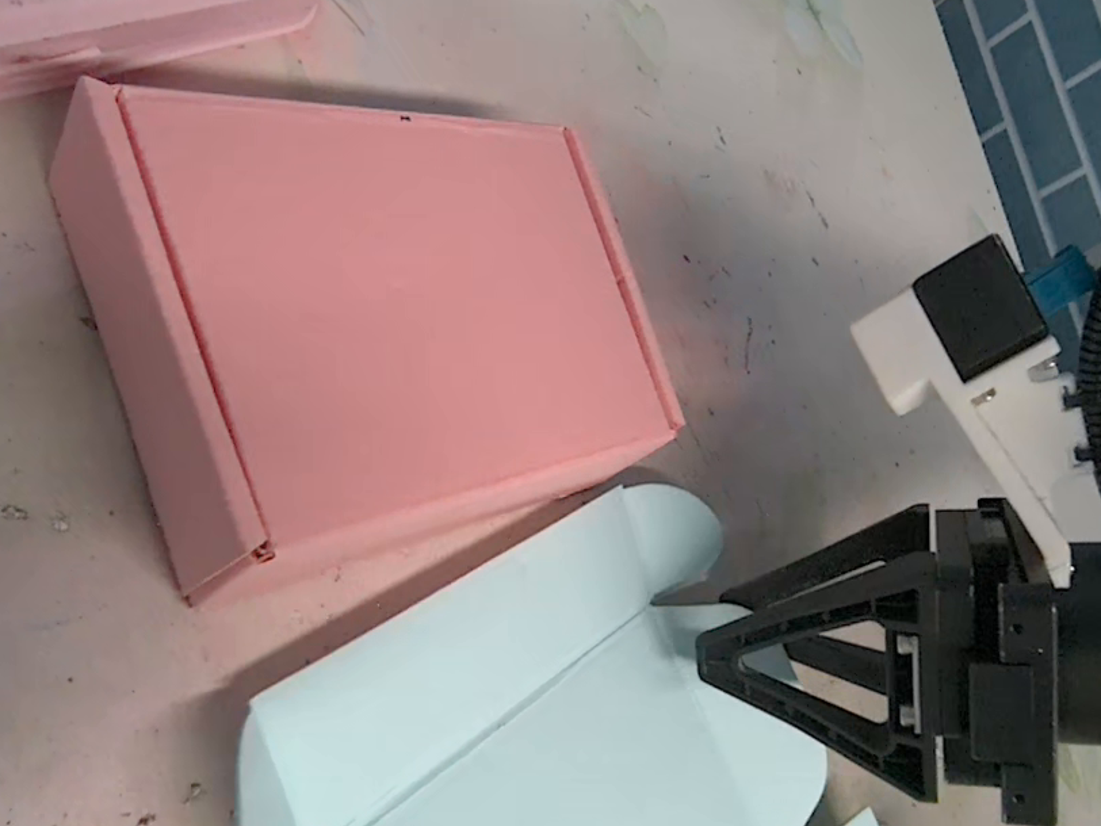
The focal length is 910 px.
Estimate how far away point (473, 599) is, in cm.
27.1
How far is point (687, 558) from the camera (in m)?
0.34
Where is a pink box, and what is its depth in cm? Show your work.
Position in the image: (363, 291)
Opposite edges: (303, 104), (438, 530)
Size in the image = √((438 - 303)² + (530 - 104)²) = 447 px
Physical size ≈ 10.6 cm
Distance = focal length · physical size / size in the image = 910 · 10.6 / 447 = 21.6 cm
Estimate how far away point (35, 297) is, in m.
0.22
